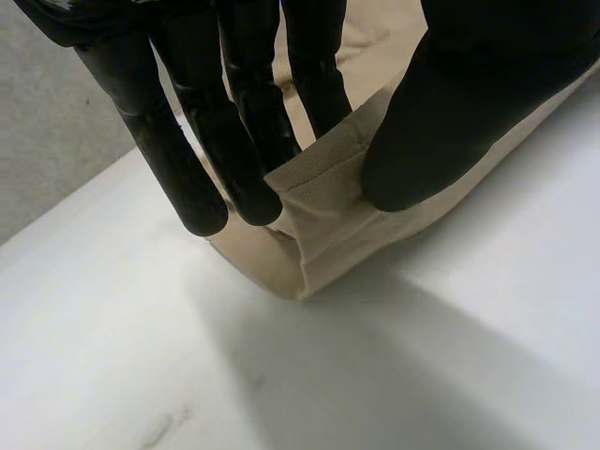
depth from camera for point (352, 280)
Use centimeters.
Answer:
Somewhere near 18.8 centimeters.
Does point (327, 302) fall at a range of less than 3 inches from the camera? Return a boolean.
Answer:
false
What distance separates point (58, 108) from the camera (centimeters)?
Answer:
Roughly 57.5 centimeters from the viewpoint.
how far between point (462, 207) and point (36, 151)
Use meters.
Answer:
Estimated: 0.642 meters.
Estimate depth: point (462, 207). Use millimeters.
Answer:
Roughly 199 millimeters.
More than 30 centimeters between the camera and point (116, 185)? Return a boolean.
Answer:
true
